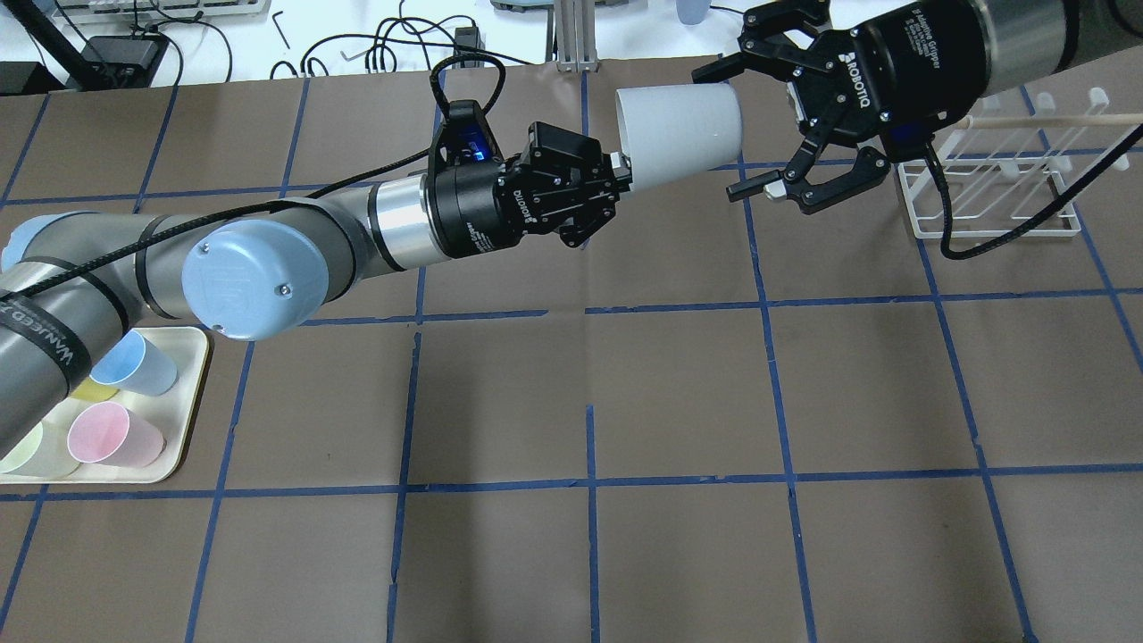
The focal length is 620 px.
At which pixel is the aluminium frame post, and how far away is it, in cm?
(575, 20), 97.3 cm
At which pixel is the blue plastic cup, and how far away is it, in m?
(139, 367), 0.806 m
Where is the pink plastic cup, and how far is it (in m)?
(102, 431), 0.805 m
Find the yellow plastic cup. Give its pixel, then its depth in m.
(88, 388), 0.829 m
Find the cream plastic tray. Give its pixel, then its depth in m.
(173, 412), 0.851 m
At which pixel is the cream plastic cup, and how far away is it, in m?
(48, 455), 0.778 m
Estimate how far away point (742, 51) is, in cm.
44.6
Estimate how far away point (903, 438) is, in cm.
79.0
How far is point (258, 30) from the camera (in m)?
1.274
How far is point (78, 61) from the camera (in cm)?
119.9
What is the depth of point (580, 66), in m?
1.051
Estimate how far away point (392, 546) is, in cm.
76.7
